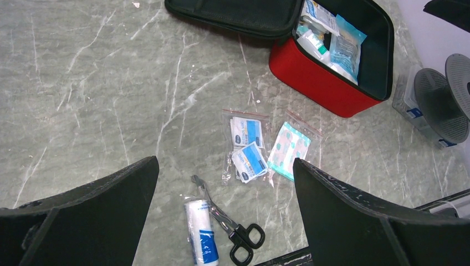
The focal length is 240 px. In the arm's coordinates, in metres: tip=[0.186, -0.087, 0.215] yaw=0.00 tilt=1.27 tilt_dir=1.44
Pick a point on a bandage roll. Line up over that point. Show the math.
Bandage roll: pixel (204, 253)
Spot straight below the gripper: (170, 194)
Gap right in the picture ≈ 0.044 m
Gap up in the picture ≈ -0.072 m
Picture right, in the arm's axes = (cos(yaw), sin(yaw)) = (cos(0.00), sin(0.00)) = (1.000, 0.000)
Picture up, in the arm's axes = (-sin(yaw), cos(yaw)) = (0.000, 1.000)
Move = gap right × picture right + gap up × picture up = 0.044 × (1.000, 0.000) + (-0.072) × (0.000, 1.000) = (0.044, -0.072) m
Target = tip + move = (0.186, -0.087) + (0.044, -0.072) = (0.230, -0.159) m
Distance to move = √(0.044² + (-0.072)²) = 0.084 m
Lined up to begin with (within 0.02 m)? 0.084 ≥ 0.02, so no
